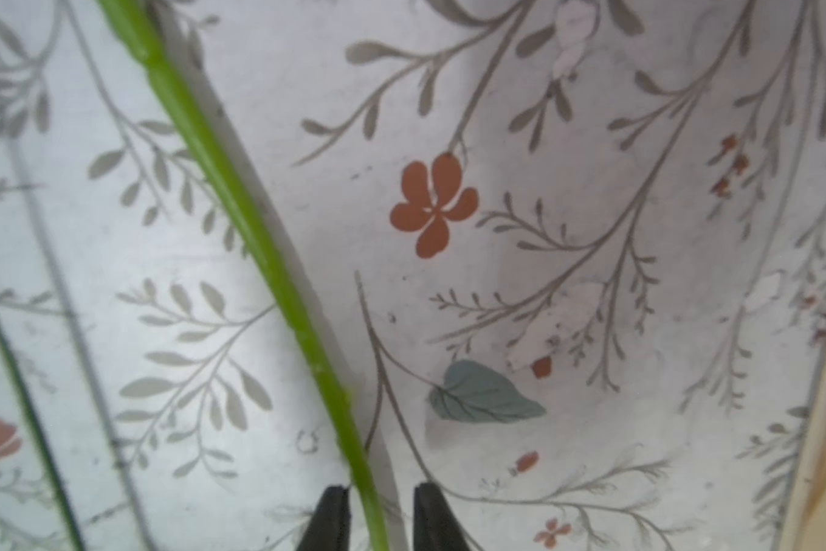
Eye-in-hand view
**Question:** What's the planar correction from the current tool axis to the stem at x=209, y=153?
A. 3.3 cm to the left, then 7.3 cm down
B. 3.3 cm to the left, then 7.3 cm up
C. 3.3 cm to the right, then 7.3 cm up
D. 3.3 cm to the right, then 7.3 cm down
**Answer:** B

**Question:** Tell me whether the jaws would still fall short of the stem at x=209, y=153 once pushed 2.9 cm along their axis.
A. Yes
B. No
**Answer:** B

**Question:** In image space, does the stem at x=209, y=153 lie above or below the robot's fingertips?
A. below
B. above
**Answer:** B

